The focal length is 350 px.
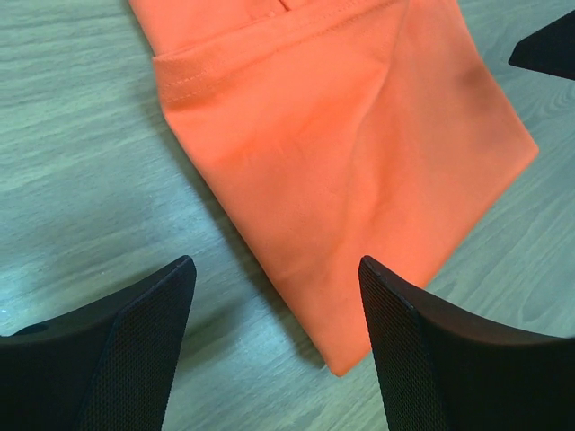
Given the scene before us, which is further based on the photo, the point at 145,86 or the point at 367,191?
the point at 367,191

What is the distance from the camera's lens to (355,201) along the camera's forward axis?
0.661 feet

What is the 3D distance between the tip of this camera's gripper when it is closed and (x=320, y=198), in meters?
0.051

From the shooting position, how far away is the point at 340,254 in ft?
0.630

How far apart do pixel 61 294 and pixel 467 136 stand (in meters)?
0.268

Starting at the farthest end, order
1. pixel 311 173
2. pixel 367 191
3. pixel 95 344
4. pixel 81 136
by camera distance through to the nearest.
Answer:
pixel 367 191
pixel 311 173
pixel 81 136
pixel 95 344

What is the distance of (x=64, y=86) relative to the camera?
0.153 metres

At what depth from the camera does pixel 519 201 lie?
30.6cm

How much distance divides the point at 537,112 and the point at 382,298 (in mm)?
330

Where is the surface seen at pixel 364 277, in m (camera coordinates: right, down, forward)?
(0.030, 0.023, 0.141)

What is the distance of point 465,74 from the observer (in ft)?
0.863

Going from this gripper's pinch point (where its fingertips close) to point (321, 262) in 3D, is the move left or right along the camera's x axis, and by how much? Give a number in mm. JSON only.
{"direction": "right", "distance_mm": 23}

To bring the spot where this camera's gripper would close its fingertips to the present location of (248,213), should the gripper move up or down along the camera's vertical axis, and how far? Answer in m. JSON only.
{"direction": "up", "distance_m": 0.022}

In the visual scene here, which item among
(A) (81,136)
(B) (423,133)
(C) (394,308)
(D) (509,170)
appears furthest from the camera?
(D) (509,170)

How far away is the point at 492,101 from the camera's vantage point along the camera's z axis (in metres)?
0.271

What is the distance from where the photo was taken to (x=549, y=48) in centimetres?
18.7

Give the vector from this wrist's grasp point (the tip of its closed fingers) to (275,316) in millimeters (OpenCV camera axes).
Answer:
(-1, 33, 39)

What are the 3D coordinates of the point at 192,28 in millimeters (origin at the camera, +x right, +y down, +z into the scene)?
(-49, -96, 175)

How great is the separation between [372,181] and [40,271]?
0.565 ft

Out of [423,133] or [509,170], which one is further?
[509,170]

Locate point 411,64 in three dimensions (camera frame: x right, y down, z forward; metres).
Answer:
(0.083, -0.107, 0.239)

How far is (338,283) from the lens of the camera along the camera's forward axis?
7.46 inches

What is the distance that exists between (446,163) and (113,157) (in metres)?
0.207

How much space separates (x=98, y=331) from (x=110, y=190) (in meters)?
0.098

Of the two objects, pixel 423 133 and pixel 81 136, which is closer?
pixel 81 136

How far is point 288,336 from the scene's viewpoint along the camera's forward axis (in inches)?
7.52

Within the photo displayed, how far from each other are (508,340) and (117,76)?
181mm
